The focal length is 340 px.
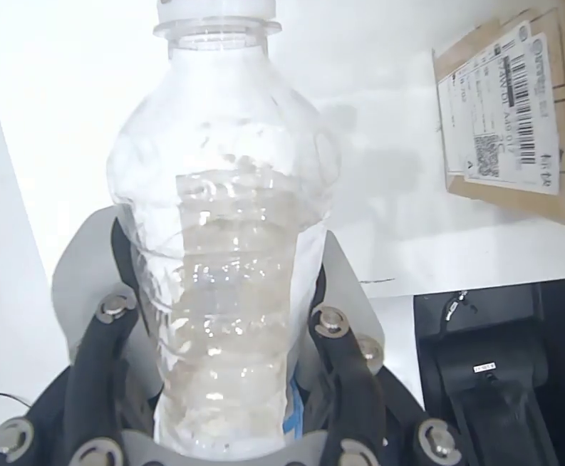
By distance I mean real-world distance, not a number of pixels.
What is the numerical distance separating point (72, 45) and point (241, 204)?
1.129 feet

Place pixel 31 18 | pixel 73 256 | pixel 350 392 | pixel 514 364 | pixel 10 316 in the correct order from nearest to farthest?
pixel 350 392 < pixel 73 256 < pixel 31 18 < pixel 514 364 < pixel 10 316

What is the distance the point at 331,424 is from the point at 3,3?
456 millimetres

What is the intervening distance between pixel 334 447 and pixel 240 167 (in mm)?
60

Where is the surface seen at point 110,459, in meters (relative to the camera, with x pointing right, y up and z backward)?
(-0.029, -0.039, -0.053)

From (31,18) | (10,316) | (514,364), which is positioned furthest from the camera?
(10,316)

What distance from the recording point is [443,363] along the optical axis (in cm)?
74.1

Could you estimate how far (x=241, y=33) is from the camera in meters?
0.084

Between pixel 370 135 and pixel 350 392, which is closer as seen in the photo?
pixel 350 392

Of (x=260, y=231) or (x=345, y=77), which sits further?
(x=345, y=77)

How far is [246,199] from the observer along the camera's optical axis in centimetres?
8.1

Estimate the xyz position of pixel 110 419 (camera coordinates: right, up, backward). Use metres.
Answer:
(-0.033, -0.036, -0.060)

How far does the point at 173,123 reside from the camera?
78 mm

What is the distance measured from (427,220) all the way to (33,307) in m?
1.258

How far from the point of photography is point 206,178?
7.8cm

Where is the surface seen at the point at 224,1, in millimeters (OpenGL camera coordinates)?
(-14, 56, -80)

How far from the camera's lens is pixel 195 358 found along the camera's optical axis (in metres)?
0.092

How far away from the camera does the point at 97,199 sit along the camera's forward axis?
13.22 inches

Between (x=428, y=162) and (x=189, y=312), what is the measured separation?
0.284 metres

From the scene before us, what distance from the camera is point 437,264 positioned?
333mm

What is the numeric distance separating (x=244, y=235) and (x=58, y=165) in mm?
344

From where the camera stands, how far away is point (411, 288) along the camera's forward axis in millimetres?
339

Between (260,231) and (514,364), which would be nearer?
(260,231)
